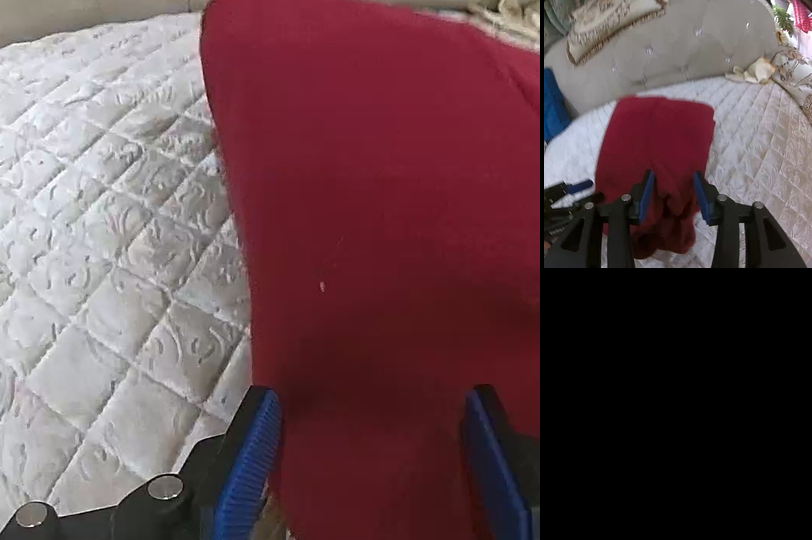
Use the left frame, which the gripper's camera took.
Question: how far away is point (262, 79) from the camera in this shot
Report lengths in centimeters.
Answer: 17.4

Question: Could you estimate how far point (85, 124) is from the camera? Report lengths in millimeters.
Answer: 266

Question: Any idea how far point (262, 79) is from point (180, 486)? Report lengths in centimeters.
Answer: 14.8

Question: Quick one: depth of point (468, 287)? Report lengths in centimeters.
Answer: 13.2

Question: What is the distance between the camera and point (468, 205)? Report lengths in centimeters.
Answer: 14.2

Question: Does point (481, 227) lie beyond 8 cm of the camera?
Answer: Yes.

